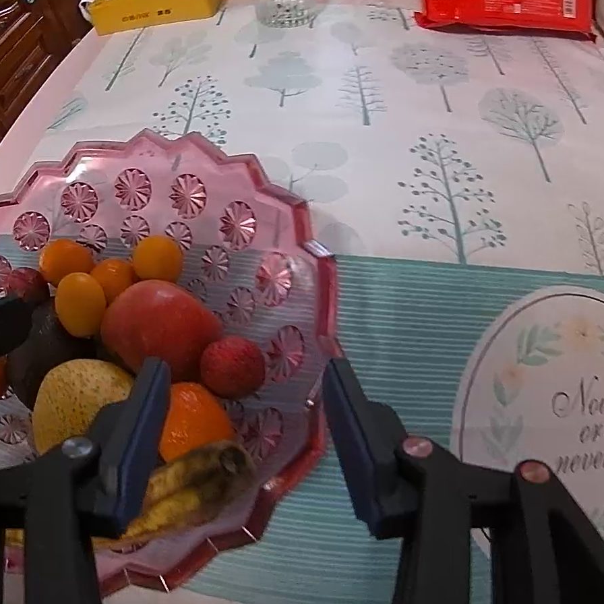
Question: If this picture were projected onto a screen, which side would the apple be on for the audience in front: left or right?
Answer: left

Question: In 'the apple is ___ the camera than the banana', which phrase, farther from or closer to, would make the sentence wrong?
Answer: closer to

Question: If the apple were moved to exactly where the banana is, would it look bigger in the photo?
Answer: yes

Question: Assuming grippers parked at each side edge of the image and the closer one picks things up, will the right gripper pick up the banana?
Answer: no

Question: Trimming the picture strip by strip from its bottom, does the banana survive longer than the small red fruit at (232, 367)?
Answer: no

